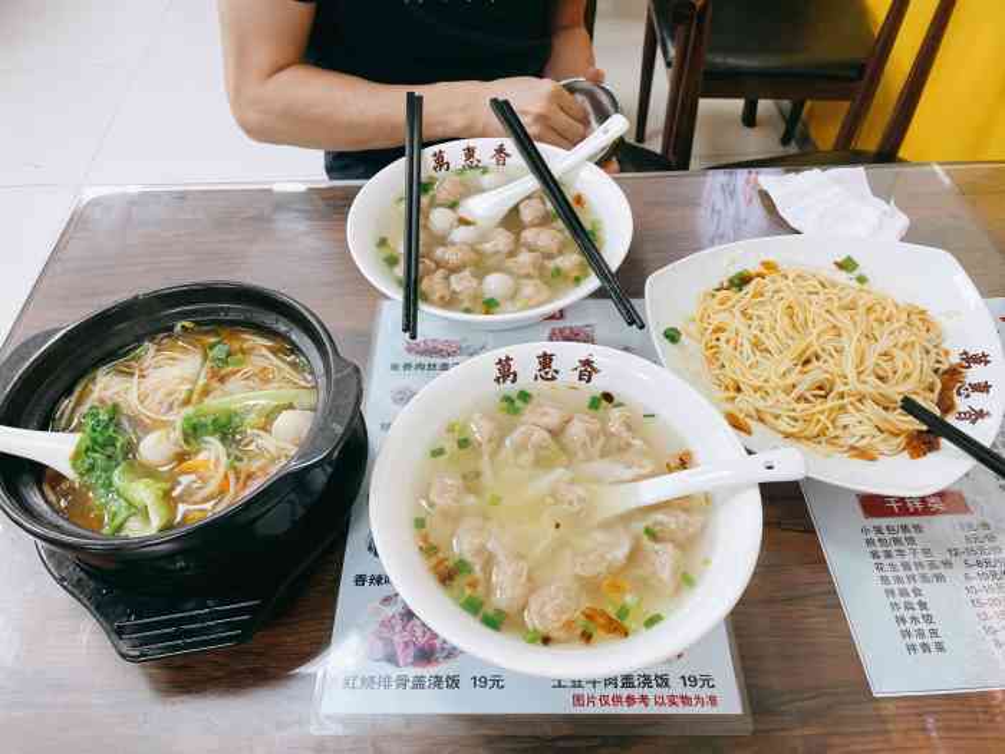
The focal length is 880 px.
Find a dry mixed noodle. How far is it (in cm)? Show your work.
Location: (824, 362)
Endpoints: (695, 316), (951, 405)
Size in the image = sqrt((951 - 695)^2 + (405 - 316)^2) = 271 px
Real size: about 19.0 cm
Distance = focal length * real size / size in the image = 880 * 19.0 / 271 = 61.7 cm
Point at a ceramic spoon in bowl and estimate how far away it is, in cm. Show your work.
Location: (698, 481)
Endpoints: (595, 503), (803, 460)
Size in the image = sqrt((803 - 595)^2 + (503 - 460)^2) = 212 px
Real size: about 11.7 cm
Distance = focal length * real size / size in the image = 880 * 11.7 / 212 = 48.6 cm
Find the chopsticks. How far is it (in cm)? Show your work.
Location: (411, 213)
Endpoints: (411, 336), (414, 92)
Size in the image = sqrt((414 - 411)^2 + (336 - 92)^2) = 244 px
Real size: about 17.5 cm
Distance = focal length * real size / size in the image = 880 * 17.5 / 244 = 63.1 cm
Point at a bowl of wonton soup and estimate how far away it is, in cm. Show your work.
Location: (534, 512)
Endpoints: (376, 463), (753, 566)
Size in the image = sqrt((753 - 376)^2 + (566 - 463)^2) = 391 px
Real size: about 22.3 cm
Distance = focal length * real size / size in the image = 880 * 22.3 / 391 = 50.2 cm
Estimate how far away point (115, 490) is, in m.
0.482
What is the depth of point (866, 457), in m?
0.546
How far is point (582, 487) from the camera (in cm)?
52.2
